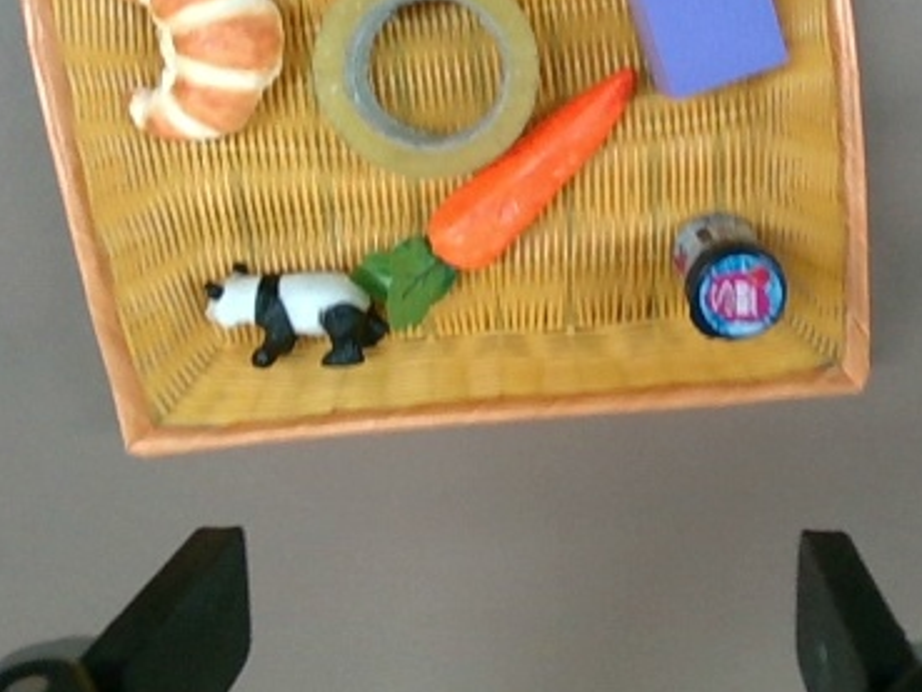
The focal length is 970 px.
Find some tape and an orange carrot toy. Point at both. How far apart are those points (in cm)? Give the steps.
Tape: at (406, 151), depth ~ 49.1 cm
Orange carrot toy: at (470, 228), depth ~ 50.9 cm
Difference in the image plane ~ 5.0 cm
Depth difference = 50.9 - 49.1 = 1.8 cm
Straight-line distance = sqrt(difference in the image plane**2 + depth difference**2) = sqrt(5.0**2 + 1.8**2) = 5.3 cm
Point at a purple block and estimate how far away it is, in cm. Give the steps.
Position in the image: (705, 13)
Edge pixels: (644, 43), (772, 3)
Size in the image = sqrt((772 - 644)**2 + (43 - 3)**2) = 134 px
Actual size ~ 6.5 cm
Distance from the camera = focal length * actual size / size in the image = 970 * 6.5 / 134 = 47.1 cm
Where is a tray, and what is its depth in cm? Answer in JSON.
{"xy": [570, 326], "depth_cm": 55.9}
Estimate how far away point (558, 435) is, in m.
0.575
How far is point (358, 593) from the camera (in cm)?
58.9
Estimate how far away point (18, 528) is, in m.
0.573
